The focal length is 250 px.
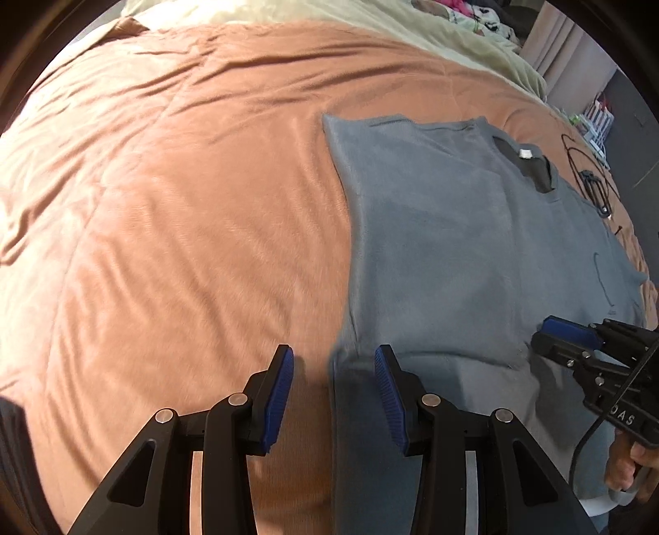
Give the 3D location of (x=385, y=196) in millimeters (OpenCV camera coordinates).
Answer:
(41, -64, 175)

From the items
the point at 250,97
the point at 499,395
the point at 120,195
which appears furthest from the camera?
the point at 250,97

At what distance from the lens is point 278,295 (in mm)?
143

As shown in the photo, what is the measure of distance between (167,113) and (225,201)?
0.18 meters

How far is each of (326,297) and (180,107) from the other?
0.28 metres

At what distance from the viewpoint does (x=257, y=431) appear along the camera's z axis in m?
0.06

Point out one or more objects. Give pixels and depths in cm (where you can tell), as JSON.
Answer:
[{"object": "black cord", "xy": [593, 185]}, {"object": "pale cream cover", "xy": [370, 24]}, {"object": "grey T-shirt", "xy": [453, 246], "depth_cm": 16.7}, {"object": "orange-brown blanket", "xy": [173, 197], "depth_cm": 16.1}]

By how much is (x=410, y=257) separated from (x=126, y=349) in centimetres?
19.1

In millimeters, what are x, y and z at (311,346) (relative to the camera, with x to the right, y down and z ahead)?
(-10, 33, 134)

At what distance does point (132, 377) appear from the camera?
0.11 m

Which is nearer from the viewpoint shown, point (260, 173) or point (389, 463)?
point (389, 463)

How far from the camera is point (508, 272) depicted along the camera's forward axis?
168 mm

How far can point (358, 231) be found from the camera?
0.529ft

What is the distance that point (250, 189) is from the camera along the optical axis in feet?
0.56

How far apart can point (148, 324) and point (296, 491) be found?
0.13 metres

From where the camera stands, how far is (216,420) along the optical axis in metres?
0.06

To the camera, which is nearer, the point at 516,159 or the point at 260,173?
the point at 260,173

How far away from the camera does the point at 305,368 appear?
12.9cm
